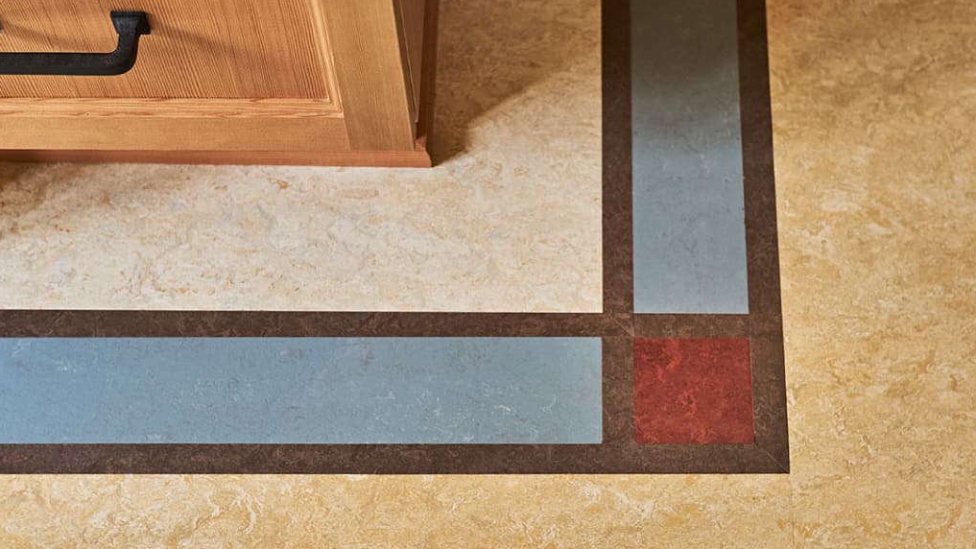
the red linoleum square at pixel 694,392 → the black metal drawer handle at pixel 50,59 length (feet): 1.7
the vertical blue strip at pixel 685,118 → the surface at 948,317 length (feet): 0.9
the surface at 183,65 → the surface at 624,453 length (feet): 1.4
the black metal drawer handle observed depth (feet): 4.0
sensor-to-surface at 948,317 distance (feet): 4.5
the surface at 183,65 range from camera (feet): 4.2
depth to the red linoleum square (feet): 4.4
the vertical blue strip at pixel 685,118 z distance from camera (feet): 4.7
